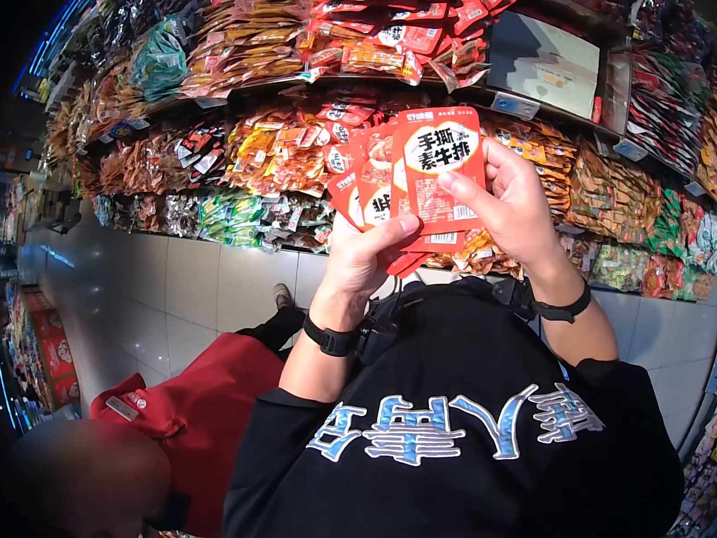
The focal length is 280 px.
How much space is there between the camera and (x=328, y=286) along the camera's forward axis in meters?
0.278

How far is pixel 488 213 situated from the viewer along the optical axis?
197 mm

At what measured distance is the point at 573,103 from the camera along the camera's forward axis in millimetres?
356

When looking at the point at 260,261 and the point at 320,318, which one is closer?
the point at 320,318

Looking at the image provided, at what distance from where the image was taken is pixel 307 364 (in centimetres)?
32.2

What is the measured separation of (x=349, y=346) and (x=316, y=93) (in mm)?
543

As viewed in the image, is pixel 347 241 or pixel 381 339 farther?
pixel 381 339

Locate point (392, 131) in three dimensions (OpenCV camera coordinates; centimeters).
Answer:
(2.6, -11.7, 21.4)

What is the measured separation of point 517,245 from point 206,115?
0.810 meters

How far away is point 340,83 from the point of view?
19.20 inches

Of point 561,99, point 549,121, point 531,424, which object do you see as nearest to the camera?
point 531,424

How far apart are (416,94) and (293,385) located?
22.89 inches

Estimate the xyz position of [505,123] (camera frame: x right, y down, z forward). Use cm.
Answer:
(31.6, -32.8, 48.6)

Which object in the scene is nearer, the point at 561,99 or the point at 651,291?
the point at 561,99

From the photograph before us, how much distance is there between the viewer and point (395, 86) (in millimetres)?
495

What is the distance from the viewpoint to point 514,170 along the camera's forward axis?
0.187 meters

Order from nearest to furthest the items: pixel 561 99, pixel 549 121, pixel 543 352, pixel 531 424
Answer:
pixel 531 424
pixel 543 352
pixel 561 99
pixel 549 121

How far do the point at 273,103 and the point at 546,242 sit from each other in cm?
66.4

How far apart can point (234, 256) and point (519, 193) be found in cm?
172.4

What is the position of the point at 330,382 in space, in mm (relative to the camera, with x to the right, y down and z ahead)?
(-39, 146, 334)

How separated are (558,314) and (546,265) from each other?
8.0cm

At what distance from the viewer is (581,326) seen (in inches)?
9.02

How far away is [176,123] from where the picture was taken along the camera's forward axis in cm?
65.4
